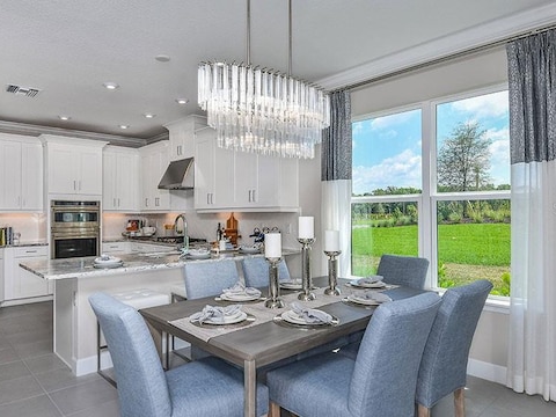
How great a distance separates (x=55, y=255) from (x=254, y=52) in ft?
14.7

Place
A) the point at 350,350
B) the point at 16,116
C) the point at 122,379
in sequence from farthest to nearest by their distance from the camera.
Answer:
the point at 16,116 → the point at 350,350 → the point at 122,379

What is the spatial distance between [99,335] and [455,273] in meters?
3.19

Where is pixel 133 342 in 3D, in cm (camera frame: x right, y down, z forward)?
(-59, 55, 155)

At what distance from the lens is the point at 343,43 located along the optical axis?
343 centimetres

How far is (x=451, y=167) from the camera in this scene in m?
3.63

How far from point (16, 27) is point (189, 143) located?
292 centimetres

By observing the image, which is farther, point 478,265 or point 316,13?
point 478,265

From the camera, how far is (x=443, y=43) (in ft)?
11.3

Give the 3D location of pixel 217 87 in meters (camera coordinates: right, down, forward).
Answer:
(-0.39, -0.76, 2.42)

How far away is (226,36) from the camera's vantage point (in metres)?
3.19

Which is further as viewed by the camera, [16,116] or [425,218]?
[16,116]

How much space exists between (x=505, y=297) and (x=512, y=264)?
38 centimetres

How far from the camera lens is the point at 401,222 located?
3.95 metres

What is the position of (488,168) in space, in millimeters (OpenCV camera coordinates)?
(1790, -342, 3439)

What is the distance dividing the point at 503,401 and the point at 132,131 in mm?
6260

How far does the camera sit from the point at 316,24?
3.07 metres

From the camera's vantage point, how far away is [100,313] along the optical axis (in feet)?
5.50

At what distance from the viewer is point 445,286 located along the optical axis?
3.67 metres

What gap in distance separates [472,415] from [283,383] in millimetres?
1495

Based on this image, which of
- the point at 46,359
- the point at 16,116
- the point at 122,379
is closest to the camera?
the point at 122,379

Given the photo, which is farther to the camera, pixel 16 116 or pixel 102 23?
pixel 16 116

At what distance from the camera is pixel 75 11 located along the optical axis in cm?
269
